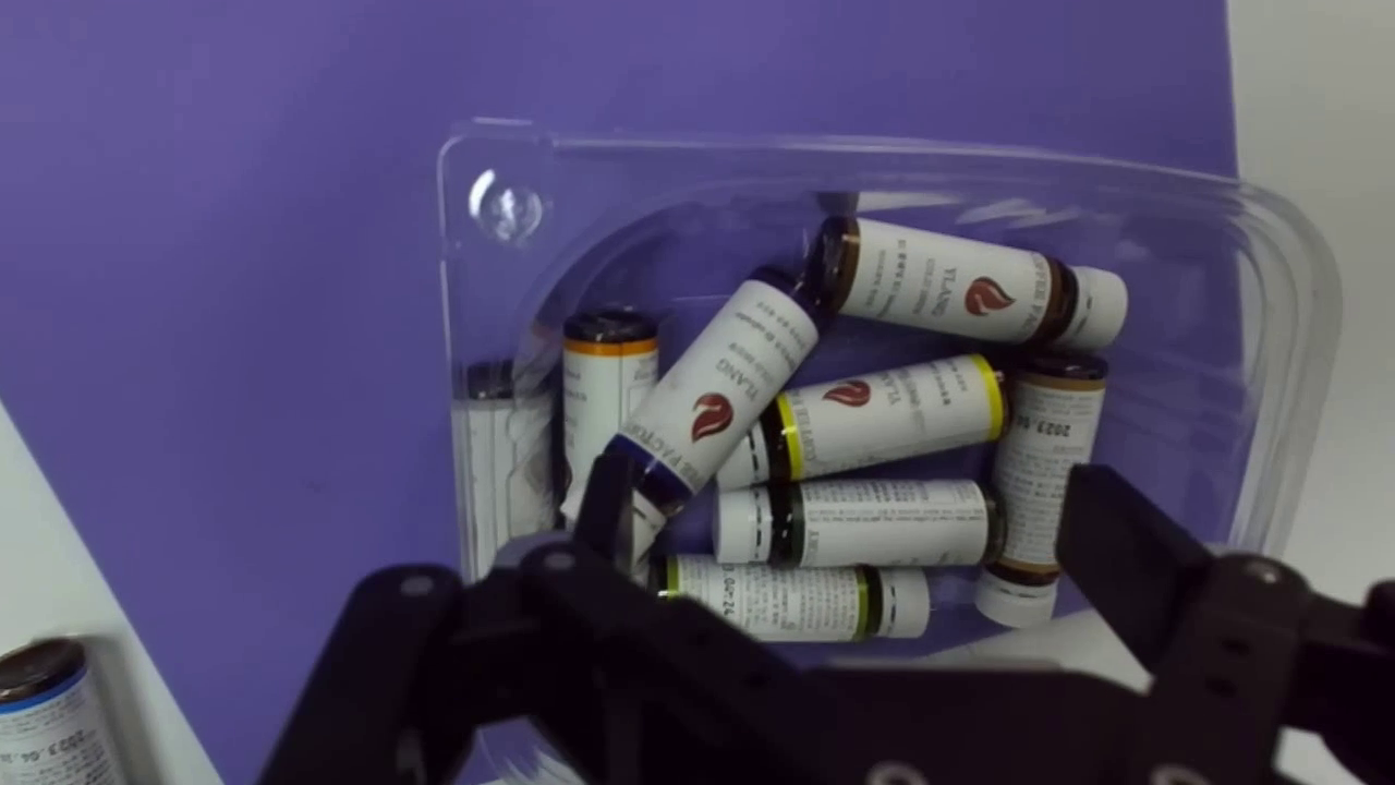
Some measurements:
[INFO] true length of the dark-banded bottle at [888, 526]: 7.7 centimeters.
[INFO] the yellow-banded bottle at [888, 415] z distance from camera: 20.1 centimeters.
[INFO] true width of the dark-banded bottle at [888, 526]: 2.3 centimeters.
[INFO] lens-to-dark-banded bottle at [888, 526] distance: 21.1 centimeters.
